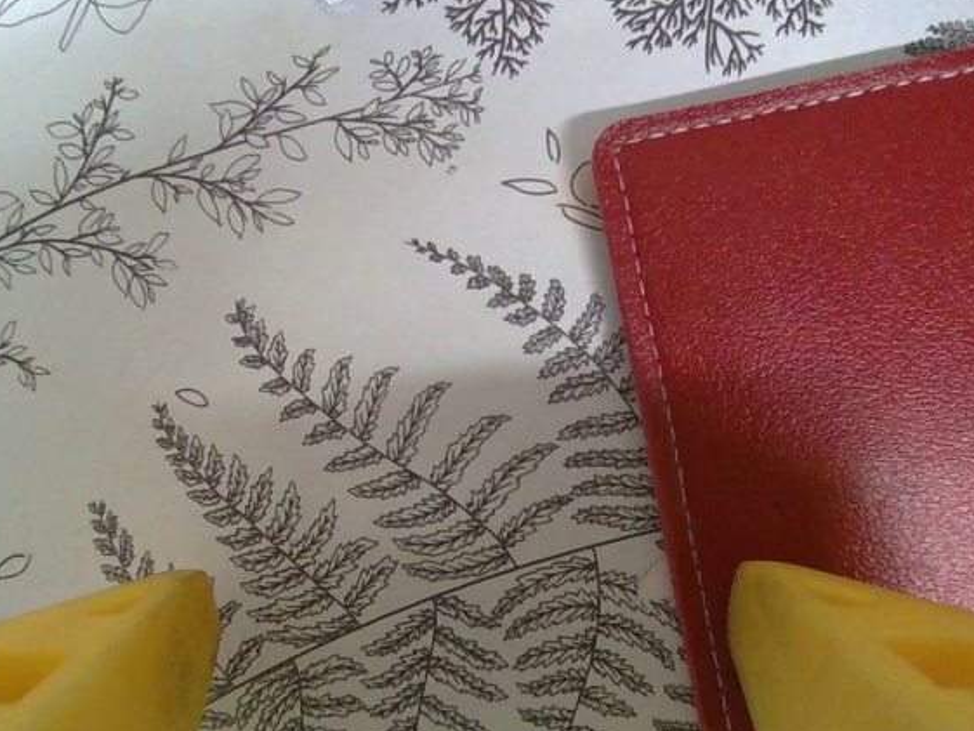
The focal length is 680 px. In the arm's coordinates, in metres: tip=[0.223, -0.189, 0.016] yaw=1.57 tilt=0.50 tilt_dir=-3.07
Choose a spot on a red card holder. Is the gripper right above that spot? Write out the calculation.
Red card holder: pixel (809, 235)
Where the gripper would land: (473, 586)
Gap right in the picture ~ 0.048 m
Gap up in the picture ~ 0.049 m
Picture right, in the arm's axes = (cos(yaw), sin(yaw)) = (cos(1.57), sin(1.57)) = (0.001, 1.000)
Picture up, in the arm's axes = (-sin(yaw), cos(yaw)) = (-1.000, 0.001)
Move = gap right * picture right + gap up * picture up = 0.048 * (0.001, 1.000) + 0.049 * (-1.000, 0.001) = (-0.049, 0.048) m
Target = tip + move = (0.223, -0.189) + (-0.049, 0.048) = (0.174, -0.141) m
Distance to move = sqrt((-0.049)**2 + 0.048**2) = 0.069 m
Lined up (within 0.02 m)? 0.069 >= 0.02, so no
